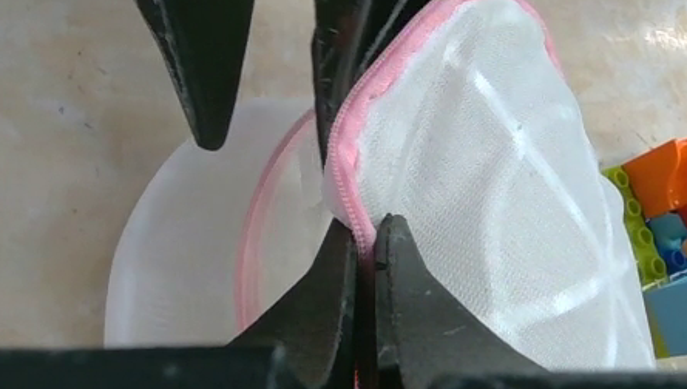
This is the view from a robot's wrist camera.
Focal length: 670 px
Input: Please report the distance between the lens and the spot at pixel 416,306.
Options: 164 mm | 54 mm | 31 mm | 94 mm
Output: 94 mm
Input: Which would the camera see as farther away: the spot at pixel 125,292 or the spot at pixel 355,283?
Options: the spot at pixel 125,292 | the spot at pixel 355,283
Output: the spot at pixel 125,292
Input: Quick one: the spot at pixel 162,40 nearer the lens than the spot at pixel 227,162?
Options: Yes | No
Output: Yes
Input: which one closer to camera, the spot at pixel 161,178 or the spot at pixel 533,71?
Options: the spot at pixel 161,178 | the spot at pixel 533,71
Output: the spot at pixel 533,71
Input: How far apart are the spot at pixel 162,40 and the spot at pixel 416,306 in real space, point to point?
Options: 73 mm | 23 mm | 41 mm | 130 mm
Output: 130 mm
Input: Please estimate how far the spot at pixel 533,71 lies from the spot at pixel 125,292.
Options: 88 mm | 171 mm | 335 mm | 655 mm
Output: 171 mm
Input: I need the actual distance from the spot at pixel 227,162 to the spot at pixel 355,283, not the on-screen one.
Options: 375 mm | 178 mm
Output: 178 mm
